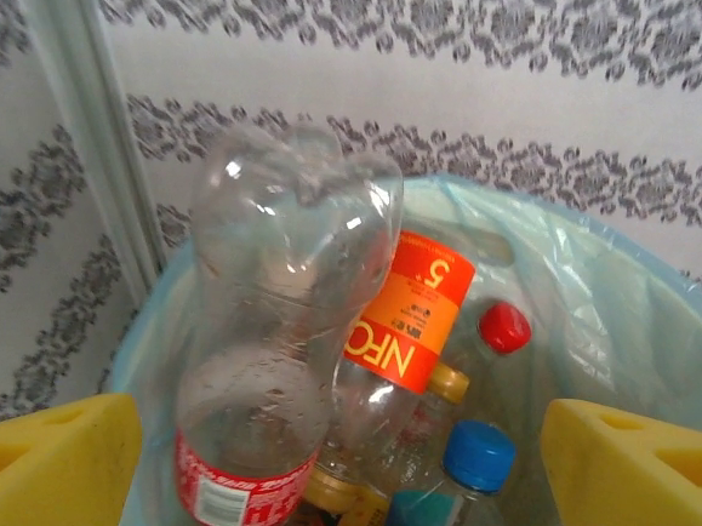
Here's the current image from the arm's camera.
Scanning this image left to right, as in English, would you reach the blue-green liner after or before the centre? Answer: after
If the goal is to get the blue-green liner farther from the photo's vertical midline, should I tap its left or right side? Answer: left
